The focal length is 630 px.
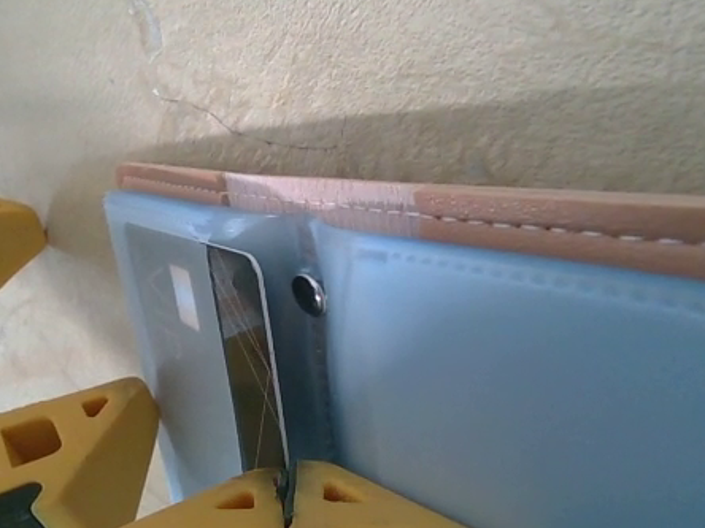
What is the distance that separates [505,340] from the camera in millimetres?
70

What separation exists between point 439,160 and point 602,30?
0.98 inches

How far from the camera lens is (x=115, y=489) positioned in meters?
0.12

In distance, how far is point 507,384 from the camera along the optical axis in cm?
7.0

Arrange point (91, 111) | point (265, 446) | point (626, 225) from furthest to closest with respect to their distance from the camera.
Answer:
point (91, 111)
point (265, 446)
point (626, 225)

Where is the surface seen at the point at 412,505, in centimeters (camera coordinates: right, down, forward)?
(0.7, 3.0, 7.8)

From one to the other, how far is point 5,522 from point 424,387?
0.08m

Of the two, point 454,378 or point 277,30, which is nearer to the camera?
point 454,378

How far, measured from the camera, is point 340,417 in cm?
9.6

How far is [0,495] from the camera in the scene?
104 millimetres

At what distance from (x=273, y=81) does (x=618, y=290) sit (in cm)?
6.5

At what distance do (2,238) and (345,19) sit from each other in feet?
0.52

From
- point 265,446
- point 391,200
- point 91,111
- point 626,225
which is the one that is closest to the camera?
point 626,225

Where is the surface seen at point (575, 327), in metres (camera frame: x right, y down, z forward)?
(0.022, 0.006, 0.064)

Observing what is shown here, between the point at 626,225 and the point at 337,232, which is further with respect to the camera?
the point at 337,232

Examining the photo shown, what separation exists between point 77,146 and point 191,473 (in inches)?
3.73

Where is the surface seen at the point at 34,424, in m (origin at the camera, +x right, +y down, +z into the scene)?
(-0.064, 0.032, 0.120)

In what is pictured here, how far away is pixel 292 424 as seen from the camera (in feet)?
0.33

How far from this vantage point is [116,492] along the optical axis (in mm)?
124

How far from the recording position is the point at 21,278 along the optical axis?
0.24 m

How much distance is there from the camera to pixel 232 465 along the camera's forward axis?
0.392ft

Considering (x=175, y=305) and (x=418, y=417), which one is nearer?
(x=418, y=417)
